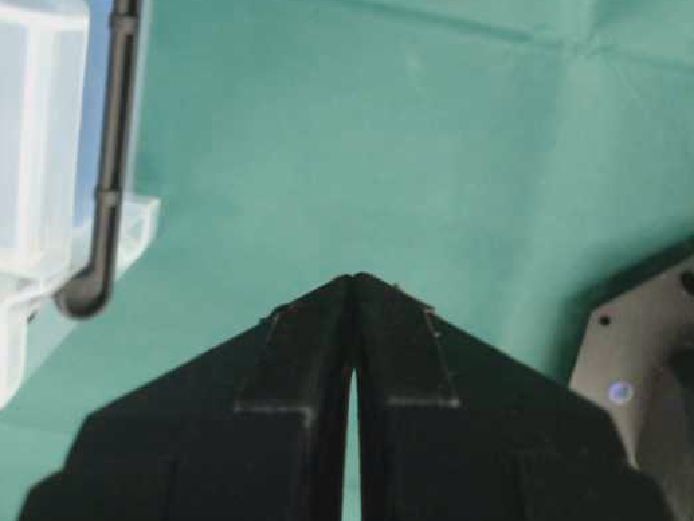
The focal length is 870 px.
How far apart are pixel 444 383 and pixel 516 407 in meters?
0.010

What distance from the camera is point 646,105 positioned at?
1.157ft

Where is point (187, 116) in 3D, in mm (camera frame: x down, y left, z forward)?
(-62, 69, 377)

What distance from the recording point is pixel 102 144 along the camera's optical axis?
28.0 cm

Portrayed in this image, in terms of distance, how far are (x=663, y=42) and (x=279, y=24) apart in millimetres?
154

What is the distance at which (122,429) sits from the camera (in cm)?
8.7

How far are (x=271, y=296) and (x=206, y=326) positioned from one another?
0.119 ft

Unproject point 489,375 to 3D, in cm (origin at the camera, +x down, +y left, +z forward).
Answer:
(1.3, -1.7, 10.1)

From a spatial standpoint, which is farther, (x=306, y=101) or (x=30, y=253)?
(x=306, y=101)

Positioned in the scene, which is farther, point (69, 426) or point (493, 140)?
point (69, 426)

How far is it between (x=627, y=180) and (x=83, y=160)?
0.719 feet

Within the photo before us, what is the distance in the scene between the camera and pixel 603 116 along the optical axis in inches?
14.03

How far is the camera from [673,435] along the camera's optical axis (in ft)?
1.294

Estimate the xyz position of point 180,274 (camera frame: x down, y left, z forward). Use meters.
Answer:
(0.007, 0.077, 0.404)

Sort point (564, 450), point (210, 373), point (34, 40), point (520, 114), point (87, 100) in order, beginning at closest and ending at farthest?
point (564, 450) → point (210, 373) → point (34, 40) → point (87, 100) → point (520, 114)

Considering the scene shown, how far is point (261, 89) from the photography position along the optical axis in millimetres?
370

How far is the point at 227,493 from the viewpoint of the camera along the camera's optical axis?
0.079 m

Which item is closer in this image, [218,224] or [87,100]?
[87,100]

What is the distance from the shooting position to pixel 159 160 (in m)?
0.386

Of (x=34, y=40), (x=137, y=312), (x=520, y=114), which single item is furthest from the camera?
(x=137, y=312)

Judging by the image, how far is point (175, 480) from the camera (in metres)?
0.080

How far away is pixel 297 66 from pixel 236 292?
0.353 ft
